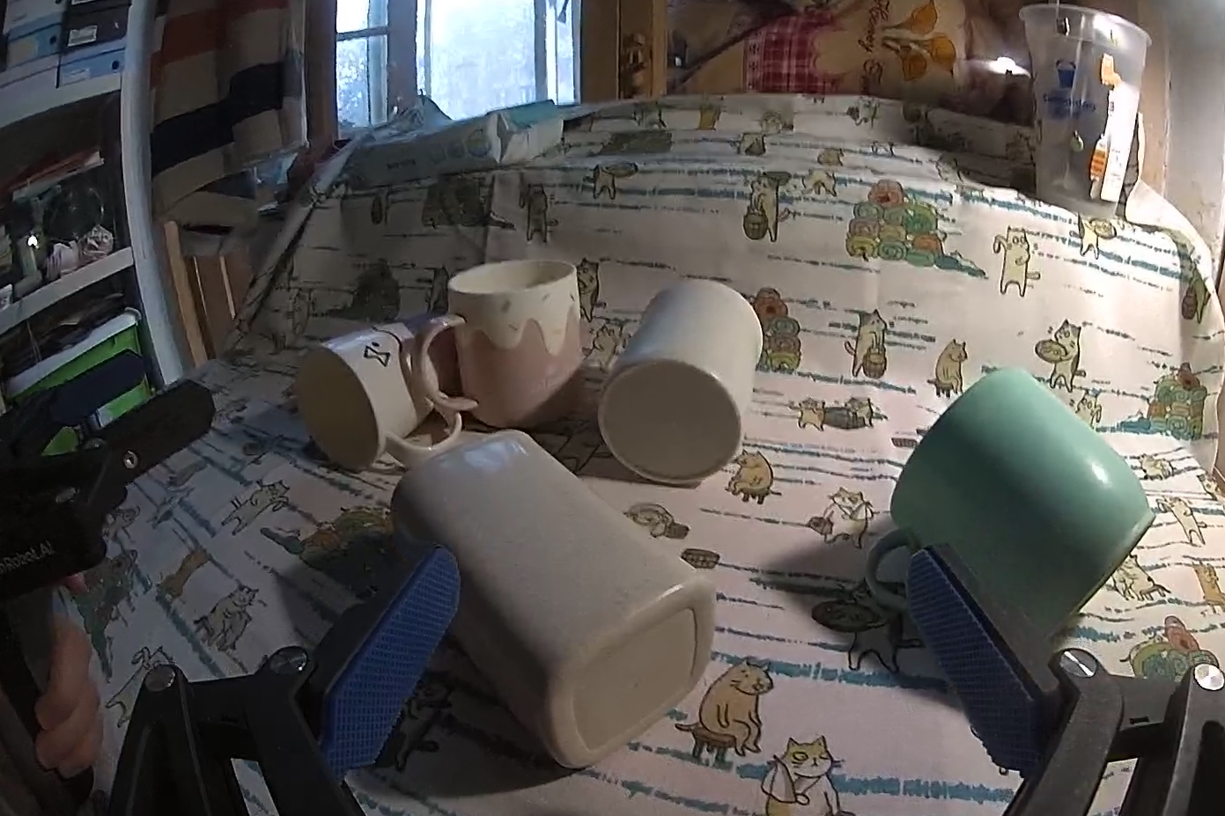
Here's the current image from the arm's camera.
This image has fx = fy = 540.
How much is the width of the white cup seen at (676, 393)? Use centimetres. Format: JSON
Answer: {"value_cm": 6.8}
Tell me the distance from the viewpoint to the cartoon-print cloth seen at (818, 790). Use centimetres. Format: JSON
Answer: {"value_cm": 13.2}
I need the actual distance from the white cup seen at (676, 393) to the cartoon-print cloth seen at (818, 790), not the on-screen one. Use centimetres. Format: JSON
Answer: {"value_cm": 18.2}
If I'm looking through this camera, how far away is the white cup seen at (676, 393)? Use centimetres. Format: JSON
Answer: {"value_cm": 25.7}
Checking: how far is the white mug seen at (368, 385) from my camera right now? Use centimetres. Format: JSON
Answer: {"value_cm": 25.7}
